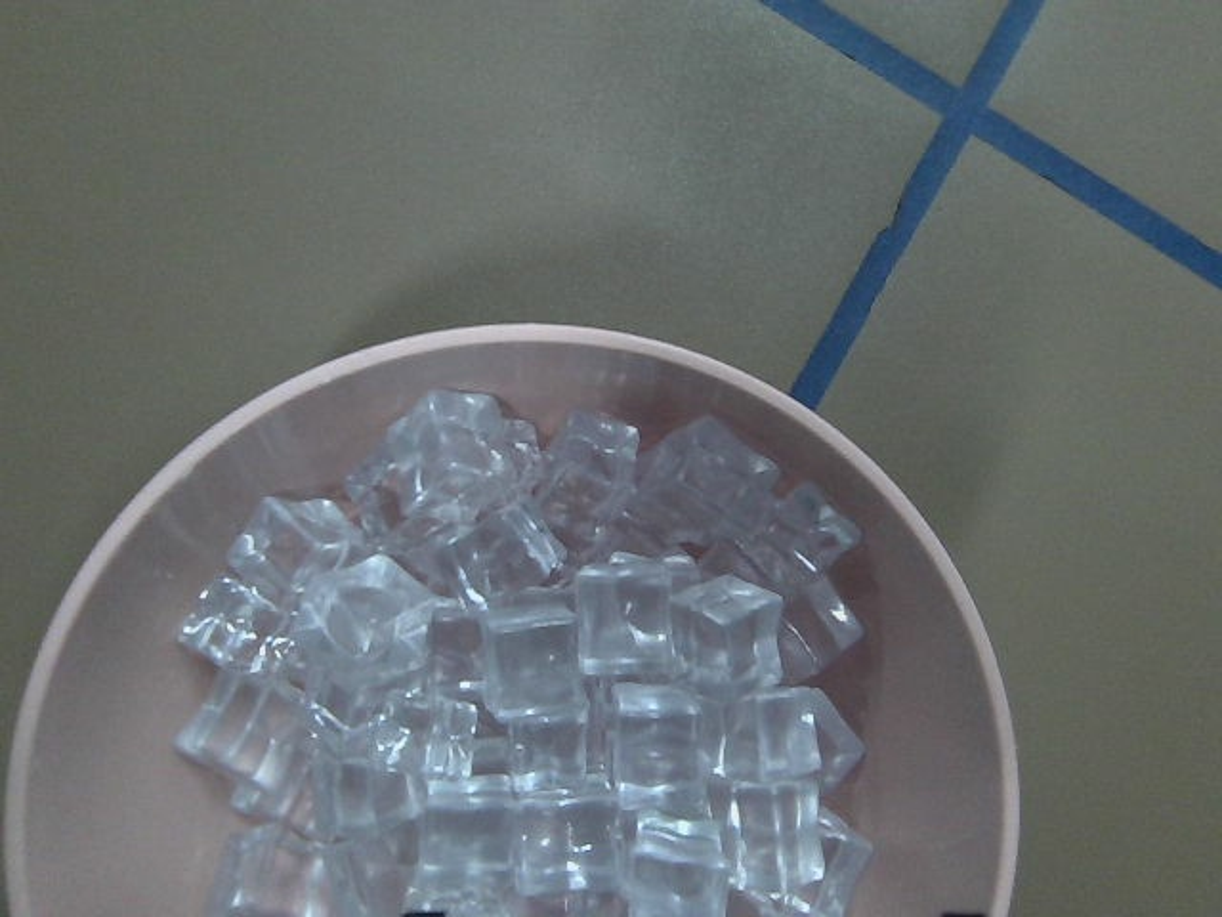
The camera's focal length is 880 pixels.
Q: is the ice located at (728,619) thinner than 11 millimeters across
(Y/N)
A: N
